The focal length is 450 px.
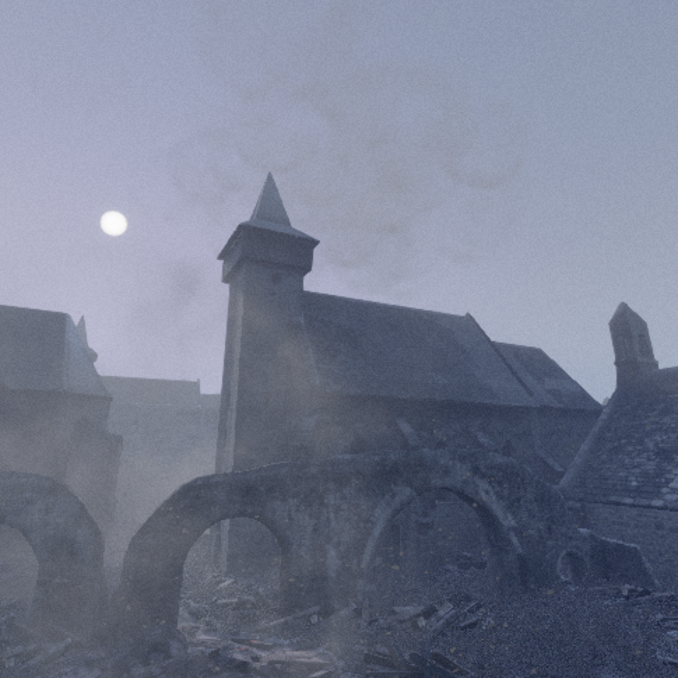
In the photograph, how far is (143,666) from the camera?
9.90 metres

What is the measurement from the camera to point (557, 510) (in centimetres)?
1741

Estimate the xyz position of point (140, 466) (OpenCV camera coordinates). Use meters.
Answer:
(-15.83, 10.02, 36.38)

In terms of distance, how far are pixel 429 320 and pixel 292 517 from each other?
661 inches

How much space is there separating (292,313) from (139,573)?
509 inches

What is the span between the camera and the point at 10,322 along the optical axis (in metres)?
23.6

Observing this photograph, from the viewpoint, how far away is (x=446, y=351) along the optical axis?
2548cm

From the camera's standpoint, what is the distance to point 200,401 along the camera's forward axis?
181 feet

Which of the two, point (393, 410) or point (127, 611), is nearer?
point (127, 611)

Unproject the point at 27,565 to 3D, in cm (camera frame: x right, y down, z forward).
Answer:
(-1218, 878, 1807)

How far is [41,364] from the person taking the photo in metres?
22.6

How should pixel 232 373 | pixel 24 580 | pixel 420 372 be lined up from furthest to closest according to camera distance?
1. pixel 420 372
2. pixel 232 373
3. pixel 24 580

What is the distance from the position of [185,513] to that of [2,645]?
4662mm

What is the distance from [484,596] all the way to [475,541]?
5.81 meters

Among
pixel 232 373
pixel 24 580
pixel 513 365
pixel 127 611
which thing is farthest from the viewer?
pixel 513 365

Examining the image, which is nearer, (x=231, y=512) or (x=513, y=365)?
(x=231, y=512)

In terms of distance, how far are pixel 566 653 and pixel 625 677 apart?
1192 millimetres

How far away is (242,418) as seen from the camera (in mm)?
19918

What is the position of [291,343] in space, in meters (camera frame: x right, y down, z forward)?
(-2.30, 0.14, 21.78)

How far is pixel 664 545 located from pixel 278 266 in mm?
19973

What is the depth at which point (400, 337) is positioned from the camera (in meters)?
24.8

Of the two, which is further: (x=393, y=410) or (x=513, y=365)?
(x=513, y=365)

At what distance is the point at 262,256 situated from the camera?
72.0 ft
